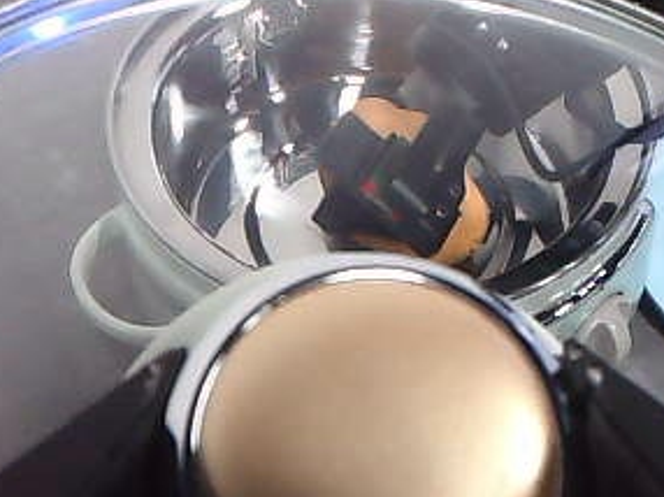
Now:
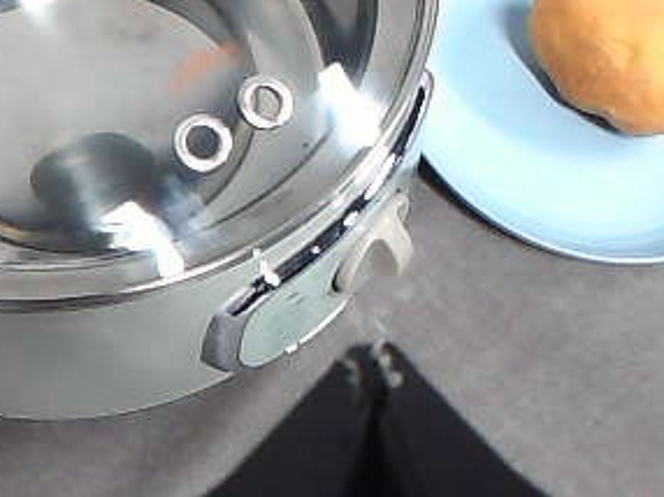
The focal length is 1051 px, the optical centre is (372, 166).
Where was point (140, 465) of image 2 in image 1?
out of view
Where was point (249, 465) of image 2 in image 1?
on the gripper
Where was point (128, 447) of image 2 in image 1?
out of view
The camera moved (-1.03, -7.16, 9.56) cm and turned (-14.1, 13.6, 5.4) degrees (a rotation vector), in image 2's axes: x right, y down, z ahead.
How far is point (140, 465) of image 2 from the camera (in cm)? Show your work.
In image 1: out of view, so can't triangulate
Depth ~ 40.0 cm
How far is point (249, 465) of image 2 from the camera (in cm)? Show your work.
In image 1: it moves with the camera, so can't triangulate
Depth ~ 9.8 cm
